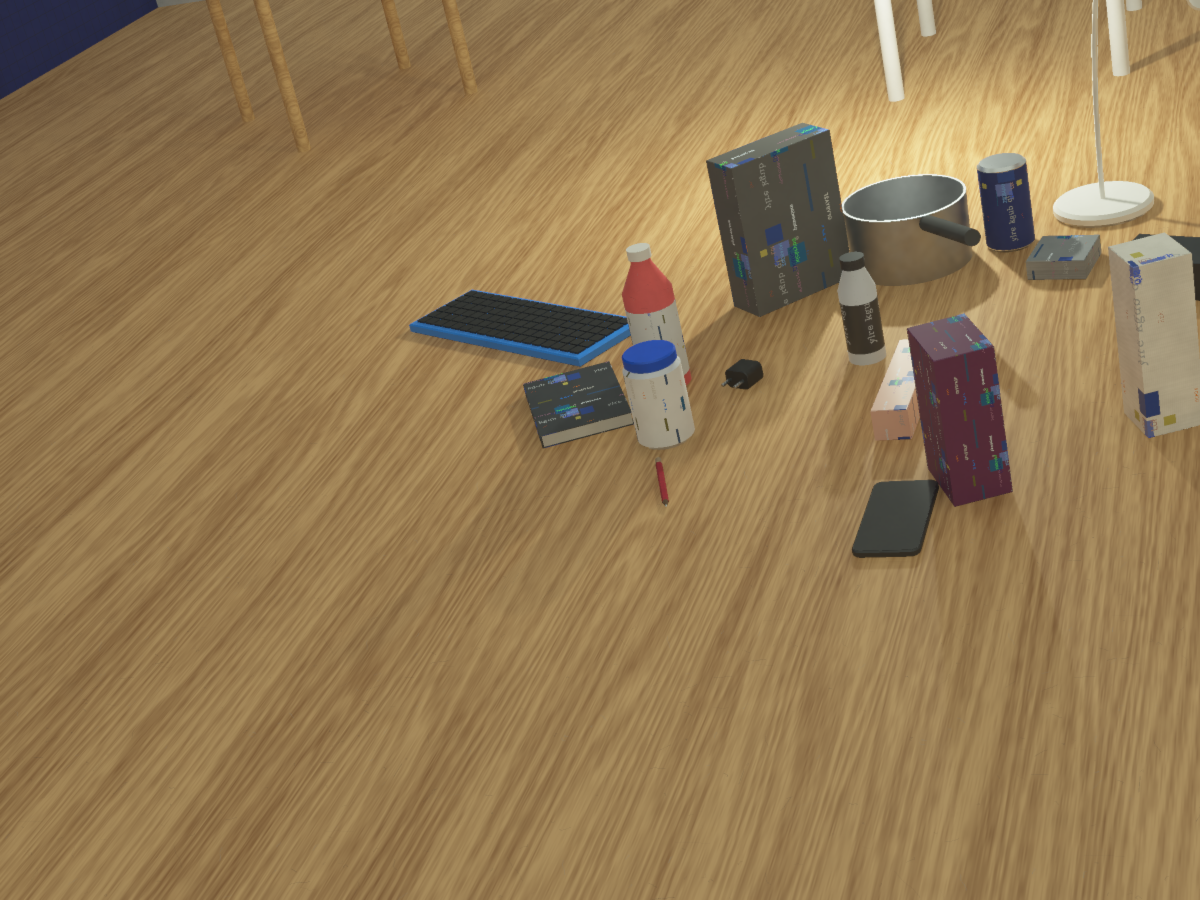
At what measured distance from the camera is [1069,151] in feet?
9.349

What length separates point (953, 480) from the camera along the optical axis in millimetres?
1962

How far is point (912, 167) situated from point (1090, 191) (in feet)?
1.202

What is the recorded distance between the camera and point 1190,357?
1.984 meters

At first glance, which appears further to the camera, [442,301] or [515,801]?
[442,301]

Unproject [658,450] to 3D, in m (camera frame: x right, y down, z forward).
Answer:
(0.070, 0.001, 2.243)

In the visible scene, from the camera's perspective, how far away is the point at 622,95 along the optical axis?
11.958ft

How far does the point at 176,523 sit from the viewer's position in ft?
7.696

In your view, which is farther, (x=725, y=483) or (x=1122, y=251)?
(x=725, y=483)

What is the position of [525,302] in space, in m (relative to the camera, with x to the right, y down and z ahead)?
(-0.108, -0.215, 2.721)

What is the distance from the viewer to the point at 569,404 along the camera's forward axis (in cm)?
237.2

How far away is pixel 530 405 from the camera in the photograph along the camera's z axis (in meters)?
2.394

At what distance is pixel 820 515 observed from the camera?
2.021 m

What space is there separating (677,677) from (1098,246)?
3.318 feet

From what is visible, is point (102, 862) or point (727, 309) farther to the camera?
point (727, 309)

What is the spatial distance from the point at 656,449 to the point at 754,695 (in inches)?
21.78

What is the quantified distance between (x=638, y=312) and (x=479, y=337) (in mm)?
379
